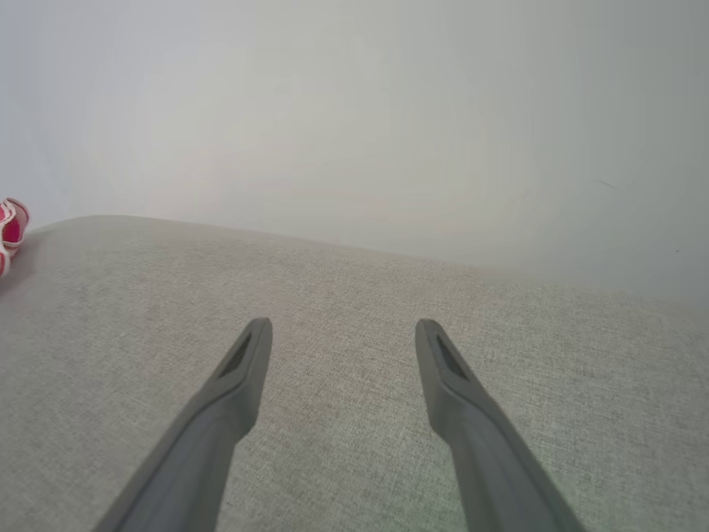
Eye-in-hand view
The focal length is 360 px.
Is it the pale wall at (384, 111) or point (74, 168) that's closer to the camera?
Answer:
The pale wall at (384, 111)
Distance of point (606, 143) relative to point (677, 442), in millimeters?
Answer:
302 millimeters
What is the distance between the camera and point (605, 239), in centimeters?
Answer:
40 centimeters
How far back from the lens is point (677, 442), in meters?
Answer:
0.14 meters
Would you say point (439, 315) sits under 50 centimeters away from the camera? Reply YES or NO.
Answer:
YES
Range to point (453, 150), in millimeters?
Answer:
412 millimeters
